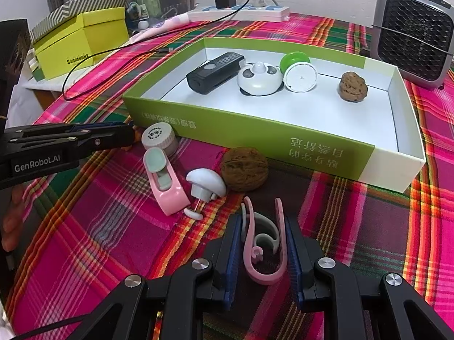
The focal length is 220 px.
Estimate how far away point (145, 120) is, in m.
0.18
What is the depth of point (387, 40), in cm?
21.8
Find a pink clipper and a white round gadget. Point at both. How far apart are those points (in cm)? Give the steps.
Pink clipper: at (163, 181), depth ≈ 13.1 cm
White round gadget: at (259, 78), depth ≈ 20.3 cm
Gap in the image plane ≈ 11.1 cm
Depth gap = 20.3 - 13.1 = 7.2 cm
Distance = sqrt(gap in the image plane^2 + depth gap^2) = sqrt(11.1^2 + 7.2^2) = 13.2 cm
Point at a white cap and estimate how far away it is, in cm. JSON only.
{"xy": [158, 137], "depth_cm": 15.6}
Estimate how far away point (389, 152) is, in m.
0.12
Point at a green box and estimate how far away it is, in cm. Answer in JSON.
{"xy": [247, 134], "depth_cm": 14.8}
